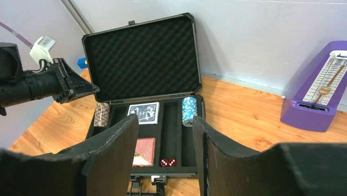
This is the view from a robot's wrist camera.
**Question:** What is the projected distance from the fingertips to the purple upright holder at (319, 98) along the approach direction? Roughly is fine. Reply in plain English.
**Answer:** The remaining forward travel before the fingers are even with the purple upright holder at (319, 98) is 14 cm.

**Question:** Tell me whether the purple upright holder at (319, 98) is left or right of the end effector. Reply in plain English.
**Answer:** Aligning the TCP with the purple upright holder at (319, 98) requires a shift to the right.

